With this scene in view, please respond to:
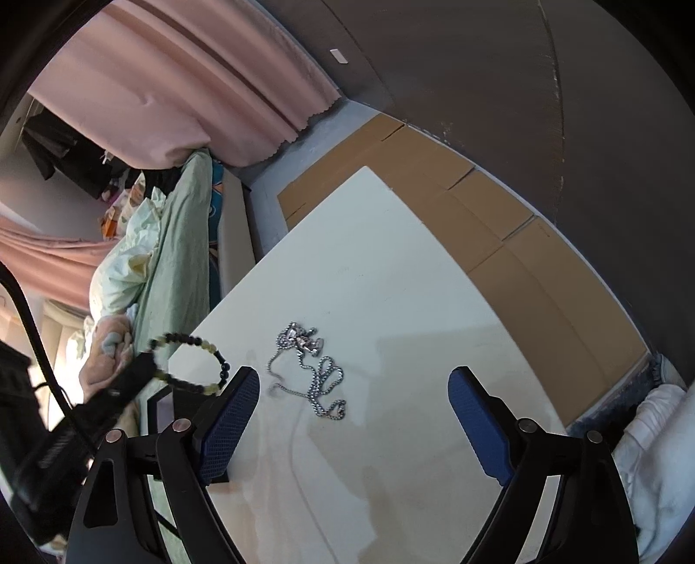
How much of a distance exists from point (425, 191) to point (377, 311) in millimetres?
704

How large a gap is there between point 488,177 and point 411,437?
77.6cm

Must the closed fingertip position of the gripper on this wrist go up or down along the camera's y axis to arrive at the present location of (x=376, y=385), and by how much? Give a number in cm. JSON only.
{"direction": "down", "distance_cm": 2.4}

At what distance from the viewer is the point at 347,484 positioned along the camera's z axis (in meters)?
0.161

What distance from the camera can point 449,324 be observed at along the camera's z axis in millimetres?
165

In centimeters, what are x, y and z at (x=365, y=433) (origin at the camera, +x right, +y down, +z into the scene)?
(1.0, 9.5, 17.1)

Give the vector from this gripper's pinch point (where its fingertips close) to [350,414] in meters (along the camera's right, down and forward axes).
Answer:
(-0.001, 0.048, 0.054)

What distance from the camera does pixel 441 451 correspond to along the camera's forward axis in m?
0.138

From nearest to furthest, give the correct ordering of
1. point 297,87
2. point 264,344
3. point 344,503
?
point 344,503, point 264,344, point 297,87

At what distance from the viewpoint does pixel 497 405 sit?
0.079 m

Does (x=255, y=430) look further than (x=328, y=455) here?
Yes

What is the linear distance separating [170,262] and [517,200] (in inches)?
37.64

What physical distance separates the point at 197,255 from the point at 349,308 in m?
0.649

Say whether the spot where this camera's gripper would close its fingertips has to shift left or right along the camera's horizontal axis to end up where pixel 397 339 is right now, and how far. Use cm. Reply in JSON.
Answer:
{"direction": "right", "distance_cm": 3.1}

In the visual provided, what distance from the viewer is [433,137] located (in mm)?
833

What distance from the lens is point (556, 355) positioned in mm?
437

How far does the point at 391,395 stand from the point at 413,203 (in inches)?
28.82

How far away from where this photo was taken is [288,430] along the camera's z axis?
0.207 metres

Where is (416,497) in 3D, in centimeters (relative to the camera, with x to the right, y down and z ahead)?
(4.2, 12.7, 13.3)

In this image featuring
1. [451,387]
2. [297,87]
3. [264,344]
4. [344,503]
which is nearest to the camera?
[451,387]

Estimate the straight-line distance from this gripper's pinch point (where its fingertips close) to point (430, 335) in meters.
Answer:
0.066

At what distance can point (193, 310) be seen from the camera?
541 mm

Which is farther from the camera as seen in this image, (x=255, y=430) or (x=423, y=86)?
(x=423, y=86)

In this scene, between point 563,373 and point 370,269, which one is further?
point 563,373

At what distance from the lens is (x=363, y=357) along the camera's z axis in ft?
0.634

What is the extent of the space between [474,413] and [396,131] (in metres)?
1.165

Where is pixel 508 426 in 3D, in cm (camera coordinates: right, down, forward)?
(5.1, 4.1, 6.8)
